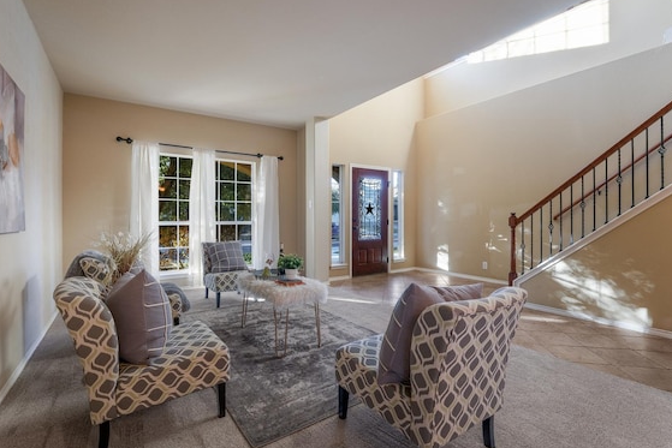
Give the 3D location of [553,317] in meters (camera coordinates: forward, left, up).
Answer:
(3.93, -2.56, -1.11)

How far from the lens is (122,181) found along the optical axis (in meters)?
4.54

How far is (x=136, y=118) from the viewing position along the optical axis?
4653 millimetres

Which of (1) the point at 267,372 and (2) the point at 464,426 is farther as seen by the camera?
(1) the point at 267,372

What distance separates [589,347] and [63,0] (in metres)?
5.33

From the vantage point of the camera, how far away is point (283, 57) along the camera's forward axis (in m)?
3.37

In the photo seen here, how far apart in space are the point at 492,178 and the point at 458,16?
3.63 meters

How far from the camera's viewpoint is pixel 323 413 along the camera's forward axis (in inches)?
75.4

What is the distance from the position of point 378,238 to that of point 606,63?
4.36m

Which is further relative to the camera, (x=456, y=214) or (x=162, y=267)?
(x=456, y=214)

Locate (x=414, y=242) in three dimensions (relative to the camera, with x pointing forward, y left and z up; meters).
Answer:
(7.21, -1.71, -0.39)

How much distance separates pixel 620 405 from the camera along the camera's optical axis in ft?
6.94

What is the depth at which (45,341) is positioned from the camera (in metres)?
2.91

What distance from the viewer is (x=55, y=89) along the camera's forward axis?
3735 mm

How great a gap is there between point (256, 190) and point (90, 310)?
440 cm

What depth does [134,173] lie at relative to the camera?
452 cm

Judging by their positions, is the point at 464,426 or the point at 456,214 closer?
the point at 464,426

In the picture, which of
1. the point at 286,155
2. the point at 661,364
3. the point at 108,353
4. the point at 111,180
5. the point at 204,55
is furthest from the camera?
the point at 286,155

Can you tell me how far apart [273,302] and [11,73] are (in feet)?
8.26

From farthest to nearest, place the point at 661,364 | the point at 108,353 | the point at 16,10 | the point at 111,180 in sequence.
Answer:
the point at 111,180 > the point at 661,364 > the point at 16,10 > the point at 108,353

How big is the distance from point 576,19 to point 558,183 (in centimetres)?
278

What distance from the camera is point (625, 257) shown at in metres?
3.59

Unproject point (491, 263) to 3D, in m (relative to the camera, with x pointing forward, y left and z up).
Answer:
(5.79, -2.72, -0.69)
